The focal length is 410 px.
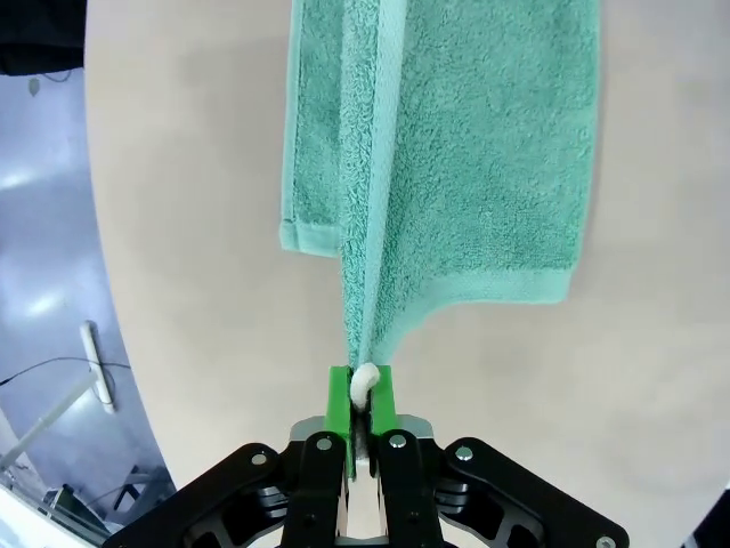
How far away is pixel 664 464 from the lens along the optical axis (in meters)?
0.260

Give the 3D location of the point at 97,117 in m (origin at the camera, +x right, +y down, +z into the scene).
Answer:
(-0.189, -0.120, 0.237)

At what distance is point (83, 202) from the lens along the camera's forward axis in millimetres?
1268

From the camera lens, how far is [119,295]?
29.3 cm

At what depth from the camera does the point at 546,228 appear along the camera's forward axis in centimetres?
21.0

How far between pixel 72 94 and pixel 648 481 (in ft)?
5.716

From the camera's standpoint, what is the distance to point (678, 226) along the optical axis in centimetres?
19.5

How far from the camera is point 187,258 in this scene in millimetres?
266

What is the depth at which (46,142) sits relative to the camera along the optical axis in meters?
1.196

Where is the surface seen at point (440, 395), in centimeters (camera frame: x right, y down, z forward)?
(5.4, 7.5, 26.9)

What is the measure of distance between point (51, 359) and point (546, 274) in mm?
2259

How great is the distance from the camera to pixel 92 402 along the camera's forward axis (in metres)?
1.728

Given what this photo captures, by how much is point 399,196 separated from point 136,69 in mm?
194

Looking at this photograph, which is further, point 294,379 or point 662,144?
point 294,379

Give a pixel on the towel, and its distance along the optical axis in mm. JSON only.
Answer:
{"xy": [479, 150], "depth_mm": 200}

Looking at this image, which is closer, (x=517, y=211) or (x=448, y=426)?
(x=517, y=211)

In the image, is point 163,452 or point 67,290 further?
point 67,290

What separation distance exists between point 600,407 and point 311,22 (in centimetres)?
30.4
